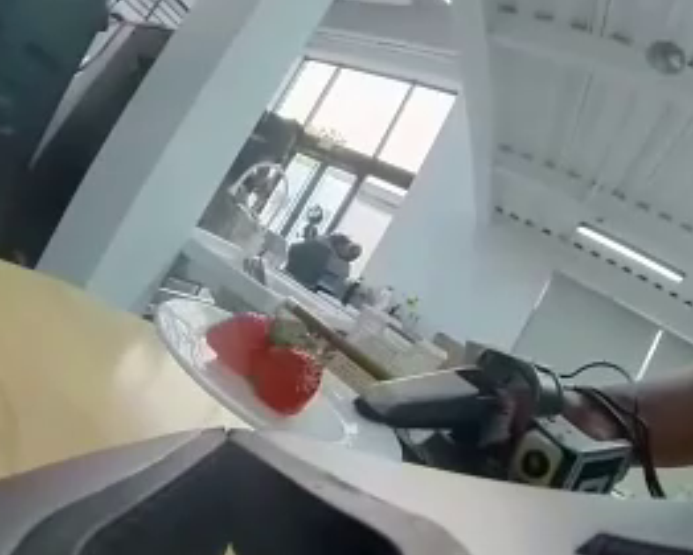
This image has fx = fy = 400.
<question>Does the camera see pixel (197, 218) at a greater distance than pixel (472, 305)? Write 1 for yes and 0 for no.</question>
<answer>0</answer>
<question>Say the depth of pixel (532, 225).</question>
<answer>~17.0ft</answer>
<question>the depth at pixel (300, 188)?</question>
<answer>~19.2ft</answer>
<question>Let me know the depth of pixel (503, 284).</question>
<answer>~17.2ft</answer>
